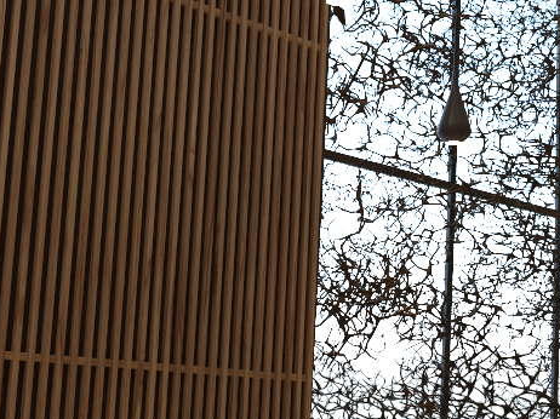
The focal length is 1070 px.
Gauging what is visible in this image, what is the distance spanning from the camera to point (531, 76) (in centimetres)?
842

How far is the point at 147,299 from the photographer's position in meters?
5.31

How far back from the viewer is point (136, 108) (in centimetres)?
536

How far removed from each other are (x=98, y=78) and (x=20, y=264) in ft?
3.35

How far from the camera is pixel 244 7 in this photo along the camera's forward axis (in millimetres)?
5940

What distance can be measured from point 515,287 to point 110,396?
4142 mm

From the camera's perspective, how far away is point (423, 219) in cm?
764

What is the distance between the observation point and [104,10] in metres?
5.27

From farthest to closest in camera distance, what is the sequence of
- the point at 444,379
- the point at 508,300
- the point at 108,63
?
the point at 508,300 > the point at 444,379 > the point at 108,63

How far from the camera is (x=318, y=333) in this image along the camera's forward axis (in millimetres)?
6810

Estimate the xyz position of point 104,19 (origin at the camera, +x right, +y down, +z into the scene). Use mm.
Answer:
(-877, -951, 5329)

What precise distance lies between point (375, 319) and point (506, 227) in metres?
1.83

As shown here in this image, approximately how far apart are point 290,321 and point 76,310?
1417 mm

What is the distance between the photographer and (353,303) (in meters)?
6.42

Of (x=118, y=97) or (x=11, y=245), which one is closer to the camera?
(x=11, y=245)

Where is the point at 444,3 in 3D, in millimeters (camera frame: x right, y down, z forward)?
(1187, -1508, 8016)

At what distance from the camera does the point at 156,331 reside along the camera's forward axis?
17.5 feet

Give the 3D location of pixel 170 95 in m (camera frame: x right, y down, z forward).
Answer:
(-0.57, -0.59, 5.52)

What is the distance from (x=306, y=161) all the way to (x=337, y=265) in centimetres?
72

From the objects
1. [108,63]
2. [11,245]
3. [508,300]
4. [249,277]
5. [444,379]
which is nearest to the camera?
[11,245]

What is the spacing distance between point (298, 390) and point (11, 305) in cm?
185

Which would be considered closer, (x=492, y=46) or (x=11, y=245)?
(x=11, y=245)

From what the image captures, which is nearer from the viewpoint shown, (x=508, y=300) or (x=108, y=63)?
(x=108, y=63)
